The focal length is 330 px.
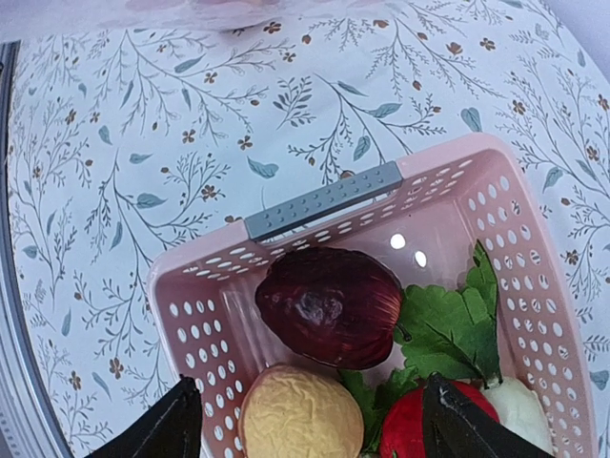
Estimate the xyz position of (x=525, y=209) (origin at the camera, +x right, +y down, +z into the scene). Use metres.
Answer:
(0.115, -0.009, 0.144)

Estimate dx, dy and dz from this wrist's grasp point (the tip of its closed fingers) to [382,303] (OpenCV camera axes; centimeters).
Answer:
(3.8, -1.2, 6.9)

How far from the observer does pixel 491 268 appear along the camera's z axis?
0.645 feet

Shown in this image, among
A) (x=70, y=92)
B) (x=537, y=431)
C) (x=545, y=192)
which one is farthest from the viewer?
(x=70, y=92)

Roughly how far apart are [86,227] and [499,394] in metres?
0.365

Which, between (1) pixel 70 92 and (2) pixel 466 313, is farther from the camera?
(1) pixel 70 92

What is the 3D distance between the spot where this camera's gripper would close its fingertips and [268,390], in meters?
0.087

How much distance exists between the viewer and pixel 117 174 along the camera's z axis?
10.53 inches

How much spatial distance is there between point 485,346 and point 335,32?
11.40 inches

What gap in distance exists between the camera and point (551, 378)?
150 mm

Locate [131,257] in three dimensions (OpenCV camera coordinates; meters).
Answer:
(-0.151, 0.026, 0.250)

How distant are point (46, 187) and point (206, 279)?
0.824 ft

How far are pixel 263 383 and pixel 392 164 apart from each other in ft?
0.464

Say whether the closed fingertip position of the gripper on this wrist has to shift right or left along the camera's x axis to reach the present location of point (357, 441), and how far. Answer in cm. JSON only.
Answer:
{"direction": "right", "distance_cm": 2.7}

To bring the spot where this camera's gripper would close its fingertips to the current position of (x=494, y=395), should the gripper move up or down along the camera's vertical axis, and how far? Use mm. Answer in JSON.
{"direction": "down", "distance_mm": 56}

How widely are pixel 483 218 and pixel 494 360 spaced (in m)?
0.095

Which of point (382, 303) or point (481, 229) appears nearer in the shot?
point (382, 303)

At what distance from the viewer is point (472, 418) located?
0.062 metres

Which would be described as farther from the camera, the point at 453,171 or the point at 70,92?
the point at 70,92

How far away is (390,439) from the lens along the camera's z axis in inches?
6.17

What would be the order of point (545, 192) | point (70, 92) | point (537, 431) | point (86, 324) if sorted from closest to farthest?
point (537, 431) → point (545, 192) → point (86, 324) → point (70, 92)

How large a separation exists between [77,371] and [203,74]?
0.312 meters

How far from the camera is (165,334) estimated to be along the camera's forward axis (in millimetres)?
151

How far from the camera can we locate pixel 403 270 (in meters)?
0.220

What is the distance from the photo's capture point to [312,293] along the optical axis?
0.166m

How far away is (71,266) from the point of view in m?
0.257

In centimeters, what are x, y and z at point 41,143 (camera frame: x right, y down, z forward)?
(-32.2, -10.1, 29.4)
